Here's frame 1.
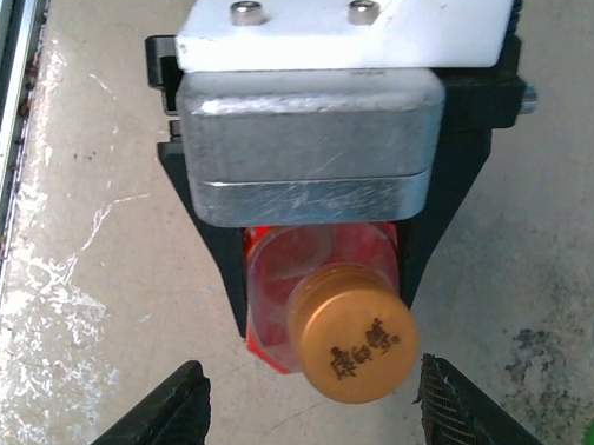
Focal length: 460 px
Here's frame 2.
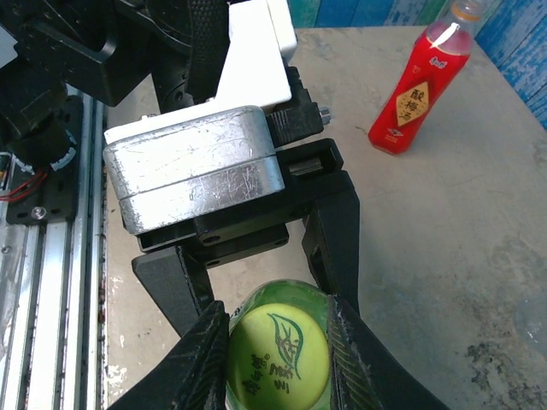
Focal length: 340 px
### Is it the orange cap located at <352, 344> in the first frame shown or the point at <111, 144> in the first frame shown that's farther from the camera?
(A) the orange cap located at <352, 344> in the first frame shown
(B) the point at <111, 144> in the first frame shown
(B) the point at <111, 144> in the first frame shown

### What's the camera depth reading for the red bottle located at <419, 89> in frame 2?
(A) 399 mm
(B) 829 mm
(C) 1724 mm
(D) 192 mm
(A) 399 mm

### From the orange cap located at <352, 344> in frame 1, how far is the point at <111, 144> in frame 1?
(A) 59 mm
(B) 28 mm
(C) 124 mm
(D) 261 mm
(D) 261 mm

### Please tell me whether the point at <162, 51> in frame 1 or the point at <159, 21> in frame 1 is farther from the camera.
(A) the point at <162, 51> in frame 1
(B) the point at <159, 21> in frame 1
(B) the point at <159, 21> in frame 1

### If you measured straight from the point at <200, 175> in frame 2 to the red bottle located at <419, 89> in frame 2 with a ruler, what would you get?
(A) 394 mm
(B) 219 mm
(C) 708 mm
(A) 394 mm

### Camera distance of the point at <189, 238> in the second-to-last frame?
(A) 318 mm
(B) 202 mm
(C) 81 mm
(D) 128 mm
(A) 318 mm

